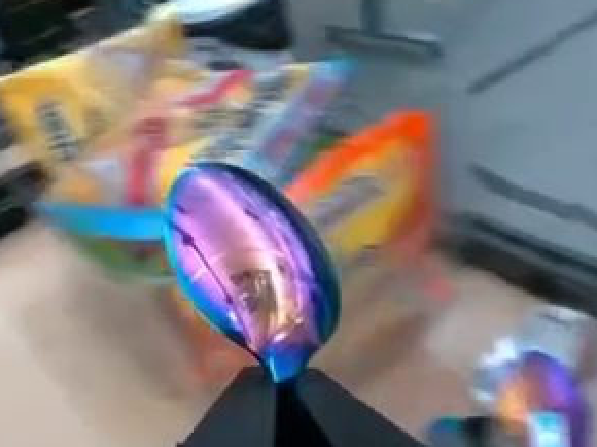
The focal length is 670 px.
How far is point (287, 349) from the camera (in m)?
0.105
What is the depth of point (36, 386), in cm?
37.3
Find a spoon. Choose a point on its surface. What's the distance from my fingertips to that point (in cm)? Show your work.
Where the fingertips would meet: at (277, 392), depth ≈ 10.9 cm
Spoon: at (256, 281), depth ≈ 11.2 cm
Forward = object depth − fingertip depth = 11.2 − 10.9 = 0.3 cm
Right of the fingertips ≈ -0.3 cm
Down from the fingertips ≈ -1.8 cm
Total distance = √(forward² + right² + down²) = √(0.3² + (-0.3)² + (-1.8)²) = 1.8 cm
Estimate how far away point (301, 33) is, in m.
3.271
